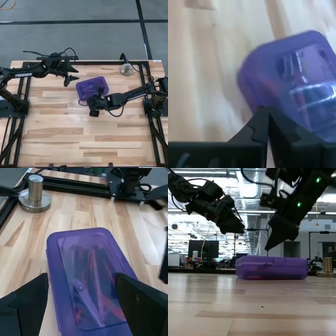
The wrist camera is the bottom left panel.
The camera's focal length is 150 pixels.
(1) Is the school supplies seen at column 89, row 284 less than 7.5 cm from the gripper's fingertips?
Solution: no
